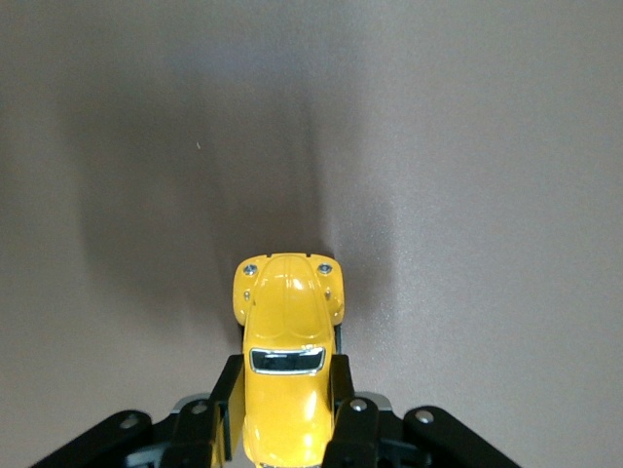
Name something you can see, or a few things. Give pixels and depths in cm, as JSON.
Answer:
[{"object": "yellow beetle car", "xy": [284, 362], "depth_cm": 13.5}]

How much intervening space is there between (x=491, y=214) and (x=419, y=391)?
0.297 ft

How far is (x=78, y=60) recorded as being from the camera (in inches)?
6.26

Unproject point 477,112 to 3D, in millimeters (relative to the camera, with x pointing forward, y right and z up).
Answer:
(162, 71, 53)

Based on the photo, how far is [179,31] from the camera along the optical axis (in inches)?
6.18

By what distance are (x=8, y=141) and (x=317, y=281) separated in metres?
0.15

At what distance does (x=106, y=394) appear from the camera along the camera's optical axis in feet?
0.60

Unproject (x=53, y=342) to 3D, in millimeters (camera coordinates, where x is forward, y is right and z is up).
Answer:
(178, -125, -51)

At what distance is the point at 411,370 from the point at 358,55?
0.478ft

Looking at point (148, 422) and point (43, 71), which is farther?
point (43, 71)

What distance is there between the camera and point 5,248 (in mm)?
171

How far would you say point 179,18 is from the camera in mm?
156

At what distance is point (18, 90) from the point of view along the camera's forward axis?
16.1 cm

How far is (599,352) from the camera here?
0.18m

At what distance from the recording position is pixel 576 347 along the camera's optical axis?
0.585 feet

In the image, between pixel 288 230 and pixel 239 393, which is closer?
pixel 239 393

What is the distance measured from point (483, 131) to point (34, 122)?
0.20 meters

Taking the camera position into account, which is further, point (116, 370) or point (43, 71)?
point (116, 370)
